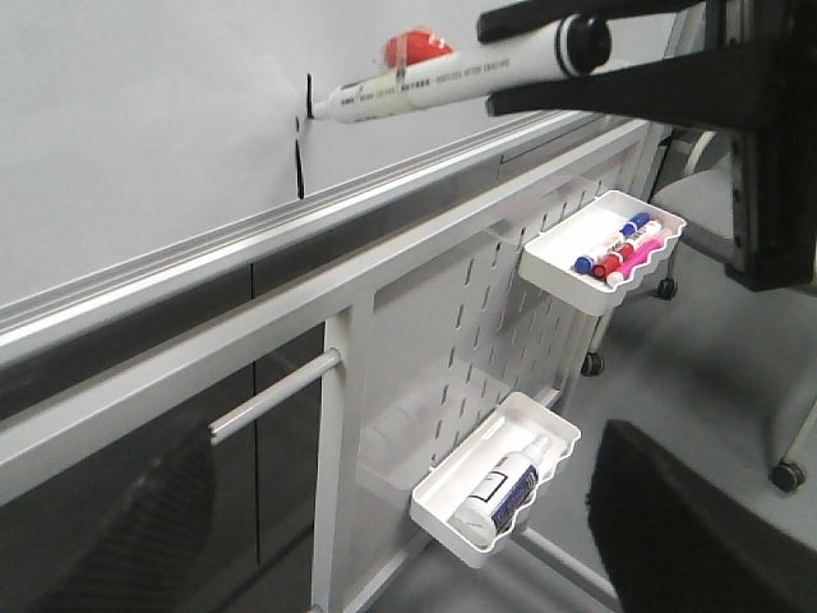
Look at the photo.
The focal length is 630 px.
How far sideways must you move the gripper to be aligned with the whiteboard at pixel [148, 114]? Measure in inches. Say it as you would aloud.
left: three inches

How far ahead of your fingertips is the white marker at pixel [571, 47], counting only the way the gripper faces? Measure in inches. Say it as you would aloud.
three inches

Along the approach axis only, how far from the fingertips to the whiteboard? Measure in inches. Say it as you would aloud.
five inches

